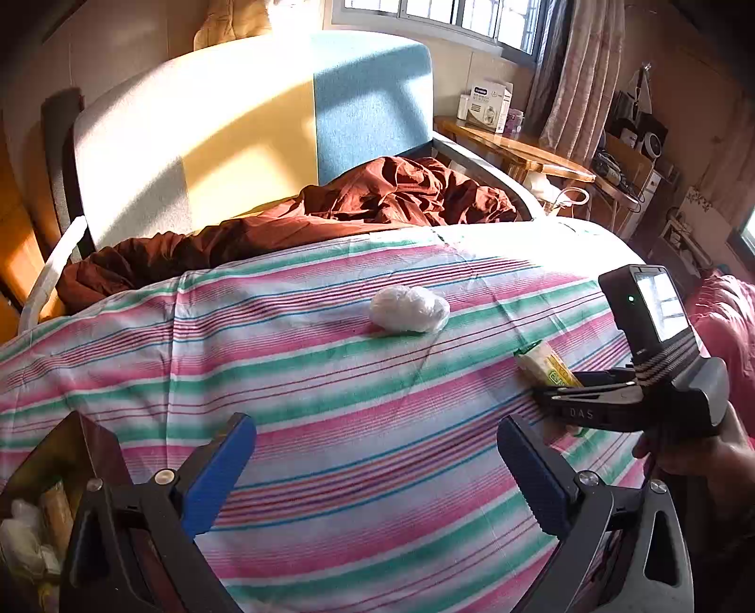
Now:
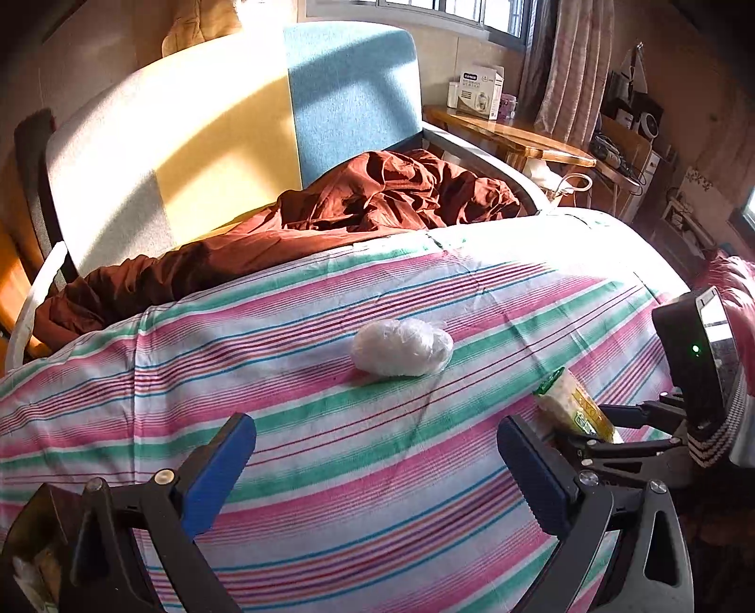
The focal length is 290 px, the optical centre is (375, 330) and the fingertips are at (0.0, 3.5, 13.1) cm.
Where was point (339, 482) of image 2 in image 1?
[355, 409]
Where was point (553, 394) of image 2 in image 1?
[531, 356]
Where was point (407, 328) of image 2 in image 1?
[414, 292]
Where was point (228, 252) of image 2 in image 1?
[263, 230]
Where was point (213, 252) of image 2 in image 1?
[251, 228]
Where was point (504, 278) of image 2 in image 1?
[495, 268]
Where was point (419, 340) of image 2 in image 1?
[424, 301]
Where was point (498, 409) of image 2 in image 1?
[485, 365]
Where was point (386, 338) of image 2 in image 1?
[398, 299]
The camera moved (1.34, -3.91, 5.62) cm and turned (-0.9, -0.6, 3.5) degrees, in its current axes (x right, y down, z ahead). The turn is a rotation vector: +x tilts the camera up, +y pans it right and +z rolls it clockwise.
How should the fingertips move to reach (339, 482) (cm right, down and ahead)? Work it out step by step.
Same point in image 1: (355, 409)
Lens distortion: too large to triangulate
Depth by eye ≈ 17.0 cm
Right of the camera ≈ -2.4 cm
Down from the camera ≈ 9.9 cm
Offset = (right, down, depth) − fingertips = (-2.4, 9.9, 17.0) − (0.0, 3.5, 13.1) = (-2.4, 6.4, 3.9) cm
Between the fingers? no
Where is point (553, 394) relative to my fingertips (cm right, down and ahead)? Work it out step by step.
Same point in image 1: (531, 356)
Lens distortion: too large to triangulate
Depth by eye ≈ 19.3 cm
Right of the camera ≈ 14.0 cm
Down from the camera ≈ 5.1 cm
Offset = (right, down, depth) − fingertips = (14.0, 5.1, 19.3) − (0.0, 3.5, 13.1) = (14.0, 1.6, 6.2) cm
Between the fingers? no
